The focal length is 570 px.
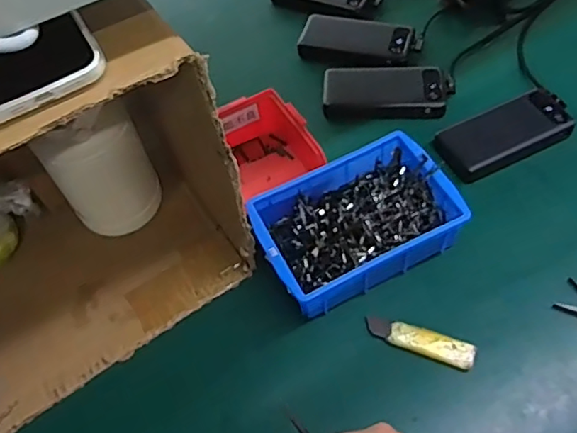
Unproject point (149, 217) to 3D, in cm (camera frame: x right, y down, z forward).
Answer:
(-16.4, 0.0, 67.5)

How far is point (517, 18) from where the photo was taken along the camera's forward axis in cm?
81.6

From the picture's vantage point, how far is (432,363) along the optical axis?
57.0cm

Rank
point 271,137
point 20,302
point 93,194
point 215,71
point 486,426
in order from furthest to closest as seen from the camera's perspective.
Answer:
1. point 215,71
2. point 271,137
3. point 20,302
4. point 93,194
5. point 486,426

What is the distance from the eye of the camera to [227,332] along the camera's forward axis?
1.997ft

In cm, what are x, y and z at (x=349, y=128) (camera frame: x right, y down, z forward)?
(8.1, -11.8, 75.7)

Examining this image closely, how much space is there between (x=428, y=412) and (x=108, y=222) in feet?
1.277

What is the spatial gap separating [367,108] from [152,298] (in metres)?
0.365

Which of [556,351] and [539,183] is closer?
[556,351]

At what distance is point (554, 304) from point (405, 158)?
0.711 feet

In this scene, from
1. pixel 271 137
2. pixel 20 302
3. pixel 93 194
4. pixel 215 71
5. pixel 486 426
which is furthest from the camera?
pixel 215 71

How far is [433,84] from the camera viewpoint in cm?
74.2

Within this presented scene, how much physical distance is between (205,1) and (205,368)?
593 millimetres

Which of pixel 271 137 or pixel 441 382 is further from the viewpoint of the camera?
pixel 271 137

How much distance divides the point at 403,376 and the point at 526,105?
372mm

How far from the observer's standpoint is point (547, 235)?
0.627 metres

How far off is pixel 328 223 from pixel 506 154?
0.240 metres

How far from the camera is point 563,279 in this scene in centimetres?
60.6

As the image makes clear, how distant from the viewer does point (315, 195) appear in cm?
64.9

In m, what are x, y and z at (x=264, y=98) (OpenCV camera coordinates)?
(-0.029, -0.146, 0.695)

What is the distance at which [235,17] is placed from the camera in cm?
88.1

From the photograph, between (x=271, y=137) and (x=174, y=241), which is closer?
(x=174, y=241)

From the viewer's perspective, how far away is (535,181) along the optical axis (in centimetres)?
66.5
